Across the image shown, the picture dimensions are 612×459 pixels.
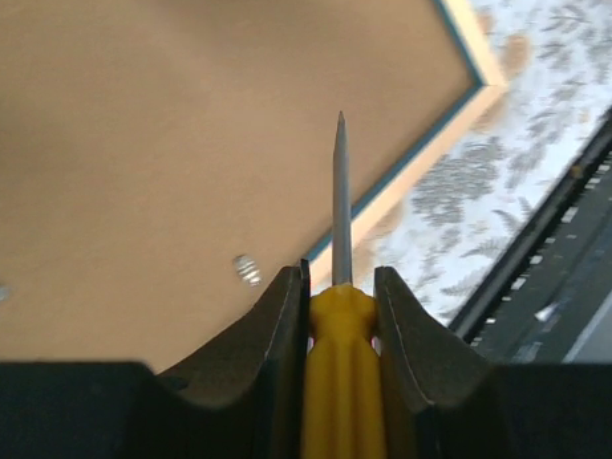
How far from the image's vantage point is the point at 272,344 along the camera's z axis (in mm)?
91

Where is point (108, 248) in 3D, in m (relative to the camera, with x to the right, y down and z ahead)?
(-0.098, 0.009, 0.295)

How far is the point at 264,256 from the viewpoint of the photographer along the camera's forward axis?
1.103 ft

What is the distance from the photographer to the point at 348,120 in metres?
0.333

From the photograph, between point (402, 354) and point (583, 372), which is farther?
point (402, 354)

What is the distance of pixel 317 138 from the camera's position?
32.7cm

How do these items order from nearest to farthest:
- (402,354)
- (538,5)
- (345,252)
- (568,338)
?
1. (402,354)
2. (345,252)
3. (538,5)
4. (568,338)

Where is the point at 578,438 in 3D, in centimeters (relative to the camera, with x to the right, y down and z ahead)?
(1.5, 1.2, 3.1)

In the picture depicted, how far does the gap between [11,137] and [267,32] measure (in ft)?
0.428

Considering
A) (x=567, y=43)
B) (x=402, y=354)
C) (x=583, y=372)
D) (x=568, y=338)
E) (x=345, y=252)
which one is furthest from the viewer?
(x=568, y=338)

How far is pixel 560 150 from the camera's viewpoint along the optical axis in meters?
0.438

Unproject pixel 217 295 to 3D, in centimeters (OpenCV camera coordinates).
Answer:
(-4.9, 3.7, 33.0)

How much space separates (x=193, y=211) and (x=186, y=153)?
0.032 meters

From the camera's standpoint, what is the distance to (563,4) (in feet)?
1.288

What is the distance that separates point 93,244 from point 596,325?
0.461m

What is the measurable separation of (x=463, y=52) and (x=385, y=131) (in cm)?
7.5

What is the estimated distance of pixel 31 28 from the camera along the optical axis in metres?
0.249

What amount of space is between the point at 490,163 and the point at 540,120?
5.7cm

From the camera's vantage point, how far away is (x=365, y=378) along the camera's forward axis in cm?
10.1

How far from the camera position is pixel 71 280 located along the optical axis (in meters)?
0.292

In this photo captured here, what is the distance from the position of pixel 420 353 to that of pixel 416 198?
0.309 metres

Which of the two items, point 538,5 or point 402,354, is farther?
point 538,5

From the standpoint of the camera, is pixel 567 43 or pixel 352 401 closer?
pixel 352 401
